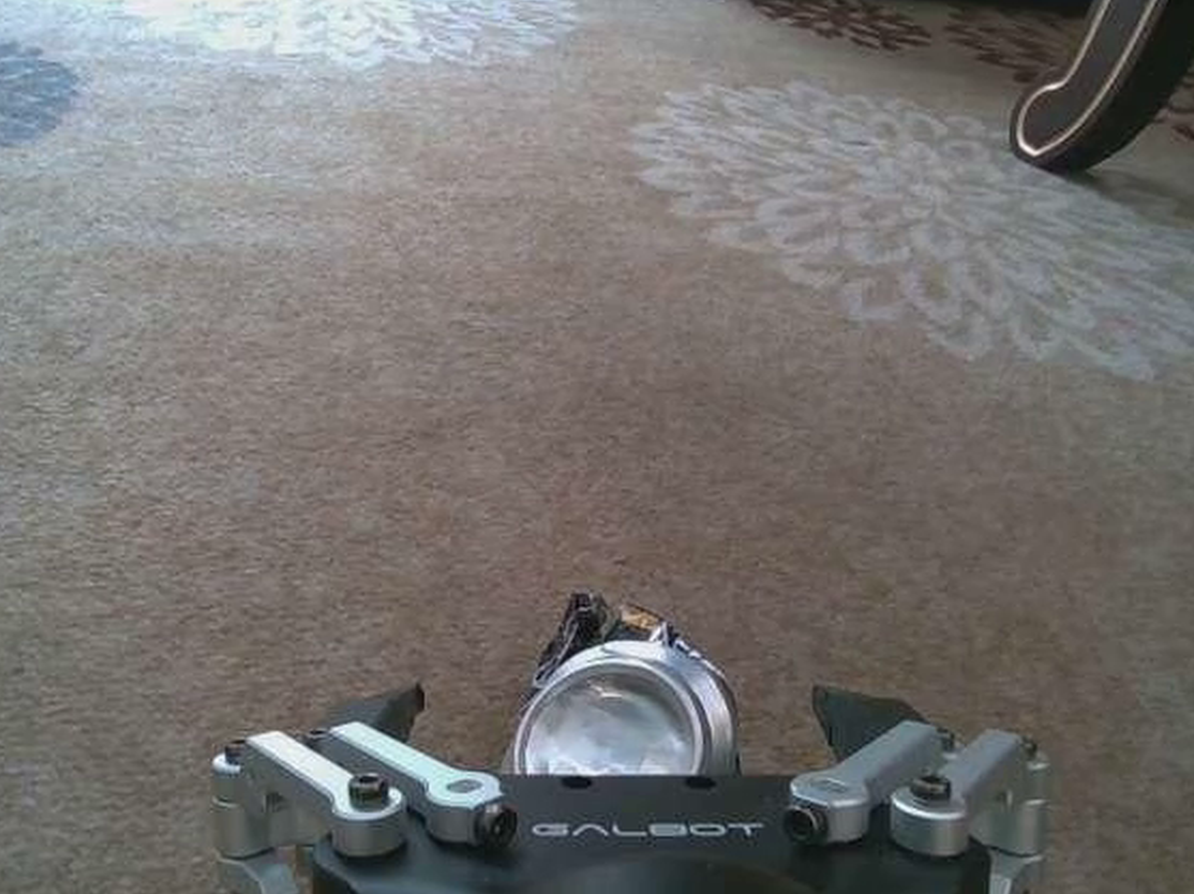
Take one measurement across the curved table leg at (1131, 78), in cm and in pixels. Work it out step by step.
Actual size: about 7.6 cm
Edge pixels: (1081, 44), (1166, 103)
Apparent size = sqrt((1166 - 1081)^2 + (103 - 44)^2) = 103 px
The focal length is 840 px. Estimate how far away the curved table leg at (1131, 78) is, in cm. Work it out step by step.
Distance from the camera = focal length * actual size / apparent size = 840 * 7.6 / 103 = 62.0 cm
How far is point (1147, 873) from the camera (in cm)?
24.4
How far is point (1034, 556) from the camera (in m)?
0.339
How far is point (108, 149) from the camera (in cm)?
48.9
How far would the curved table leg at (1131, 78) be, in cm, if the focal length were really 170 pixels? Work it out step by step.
Distance from the camera = focal length * actual size / apparent size = 170 * 7.6 / 103 = 12.5 cm
